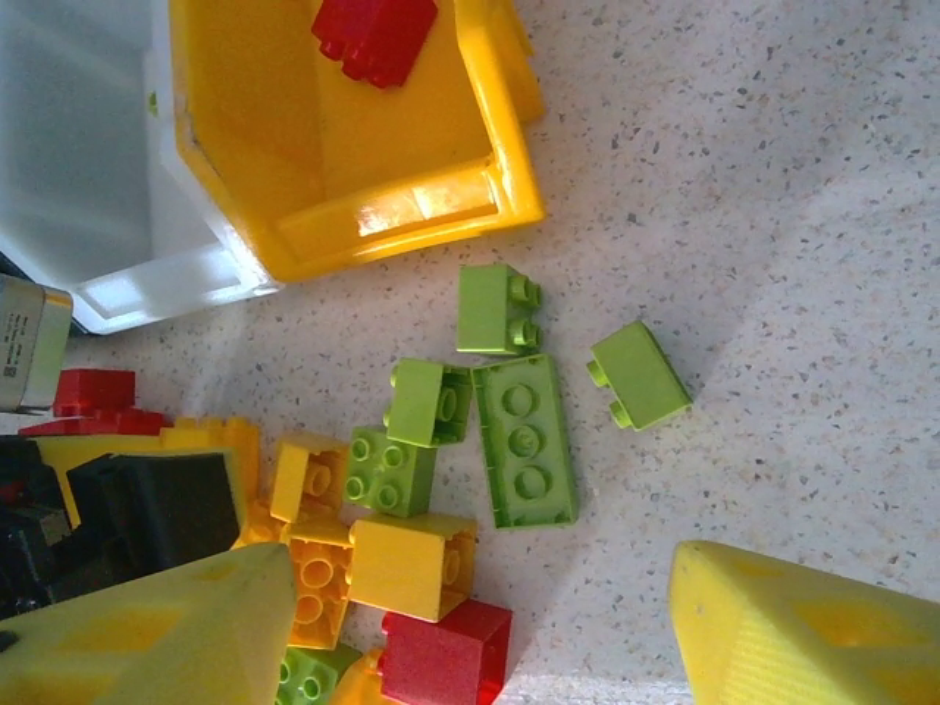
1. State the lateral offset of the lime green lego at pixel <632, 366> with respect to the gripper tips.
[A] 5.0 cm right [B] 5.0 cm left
[A]
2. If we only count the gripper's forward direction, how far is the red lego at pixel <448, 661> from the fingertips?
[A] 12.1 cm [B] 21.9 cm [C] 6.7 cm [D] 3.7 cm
[C]
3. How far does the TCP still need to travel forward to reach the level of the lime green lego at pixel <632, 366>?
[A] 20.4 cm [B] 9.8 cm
[B]
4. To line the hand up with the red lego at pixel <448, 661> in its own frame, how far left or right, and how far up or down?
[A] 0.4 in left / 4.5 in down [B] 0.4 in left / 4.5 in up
[A]
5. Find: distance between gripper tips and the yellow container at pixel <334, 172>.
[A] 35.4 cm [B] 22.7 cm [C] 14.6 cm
[B]
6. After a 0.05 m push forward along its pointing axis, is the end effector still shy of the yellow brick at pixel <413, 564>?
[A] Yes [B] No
[A]
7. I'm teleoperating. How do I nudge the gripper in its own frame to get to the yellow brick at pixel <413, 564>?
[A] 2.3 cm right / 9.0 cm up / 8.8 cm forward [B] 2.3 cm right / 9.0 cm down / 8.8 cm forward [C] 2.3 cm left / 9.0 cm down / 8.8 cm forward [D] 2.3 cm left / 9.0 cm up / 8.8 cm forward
[C]
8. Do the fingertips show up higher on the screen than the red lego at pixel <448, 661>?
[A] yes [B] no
[A]
